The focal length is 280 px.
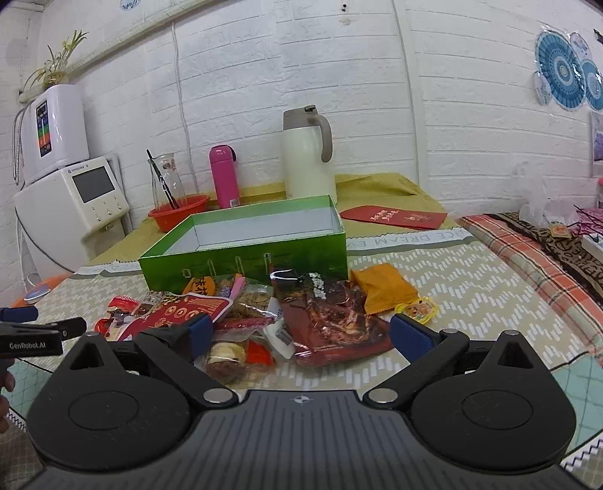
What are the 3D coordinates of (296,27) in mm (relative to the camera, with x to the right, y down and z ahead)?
(-19, -617, 622)

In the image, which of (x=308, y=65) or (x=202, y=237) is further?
(x=308, y=65)

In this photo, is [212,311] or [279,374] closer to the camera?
[279,374]

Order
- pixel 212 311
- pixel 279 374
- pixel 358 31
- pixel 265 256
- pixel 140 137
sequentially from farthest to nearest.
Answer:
1. pixel 140 137
2. pixel 358 31
3. pixel 265 256
4. pixel 212 311
5. pixel 279 374

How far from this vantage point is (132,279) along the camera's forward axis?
0.447 m

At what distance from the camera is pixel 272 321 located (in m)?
0.238

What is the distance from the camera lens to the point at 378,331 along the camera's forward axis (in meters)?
0.248

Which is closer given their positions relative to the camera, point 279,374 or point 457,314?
point 279,374

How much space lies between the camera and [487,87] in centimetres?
62.7

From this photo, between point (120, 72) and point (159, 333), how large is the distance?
40.66 inches

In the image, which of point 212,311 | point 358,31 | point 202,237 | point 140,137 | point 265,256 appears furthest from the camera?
point 140,137

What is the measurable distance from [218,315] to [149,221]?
2.493 feet

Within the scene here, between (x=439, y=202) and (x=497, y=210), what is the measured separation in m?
0.232

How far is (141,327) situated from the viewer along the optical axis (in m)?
0.249

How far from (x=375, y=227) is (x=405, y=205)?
0.545 ft

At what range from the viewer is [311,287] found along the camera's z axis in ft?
0.949

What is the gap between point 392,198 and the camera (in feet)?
2.362

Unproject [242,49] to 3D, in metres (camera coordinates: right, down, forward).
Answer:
(-0.174, -0.563, 0.656)

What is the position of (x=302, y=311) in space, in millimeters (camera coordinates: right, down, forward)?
(-1, 60, 250)

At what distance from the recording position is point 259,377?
22.4cm

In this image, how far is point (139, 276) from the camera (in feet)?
1.504

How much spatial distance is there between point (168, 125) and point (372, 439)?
92.7 cm

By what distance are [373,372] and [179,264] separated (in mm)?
267
